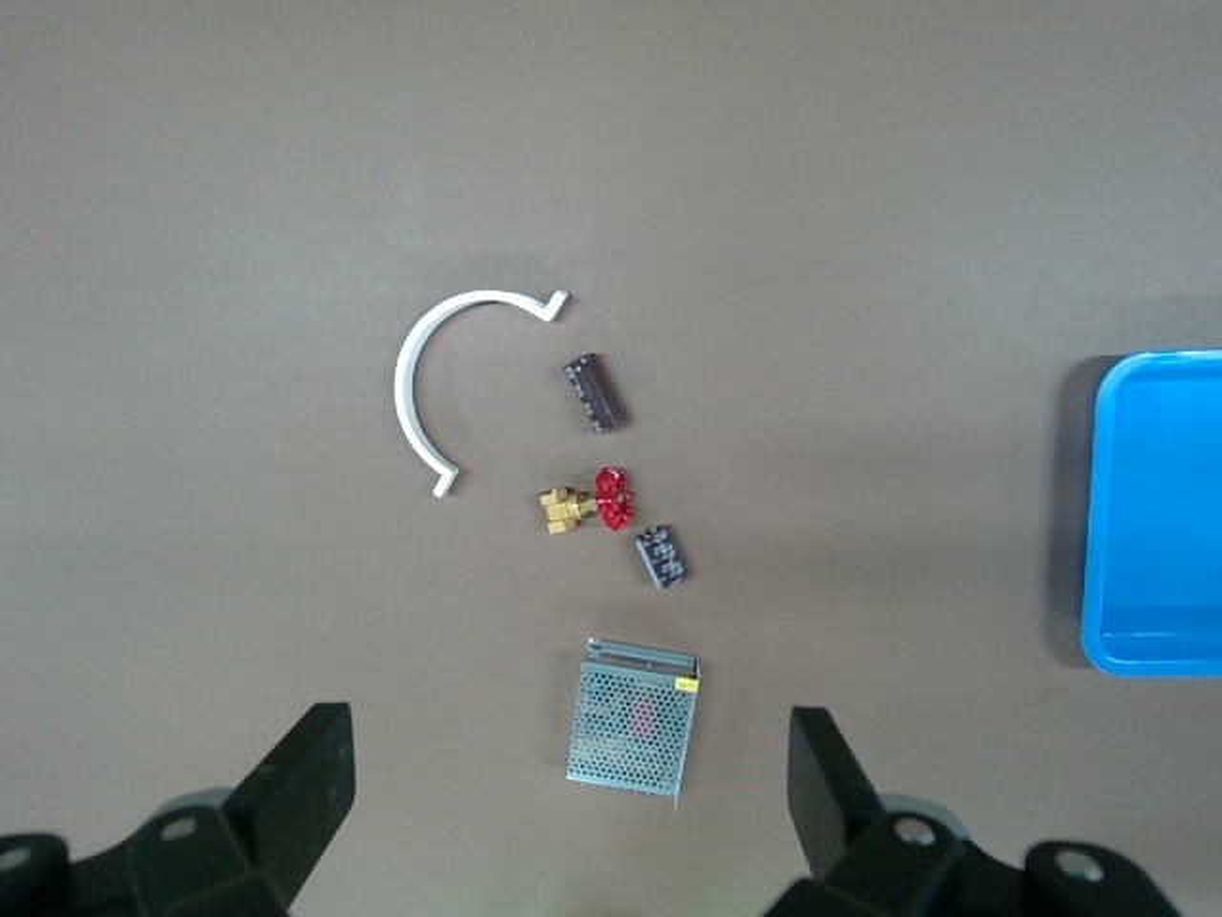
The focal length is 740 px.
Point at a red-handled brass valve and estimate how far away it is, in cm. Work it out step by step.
Pixel: (566, 505)
Endpoints: (541, 501), (630, 498)
Span in pixels = sqrt((630 - 541)**2 + (501 - 498)**2) = 89 px
Actual span ~ 7.6 cm
Distance from the camera = focal length * actual span / span in pixels = 740 * 7.6 / 89 = 63.2 cm
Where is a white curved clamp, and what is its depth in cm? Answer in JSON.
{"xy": [405, 367], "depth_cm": 60.7}
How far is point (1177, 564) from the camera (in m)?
0.61
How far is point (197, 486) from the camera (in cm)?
65.6
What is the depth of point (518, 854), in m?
0.69
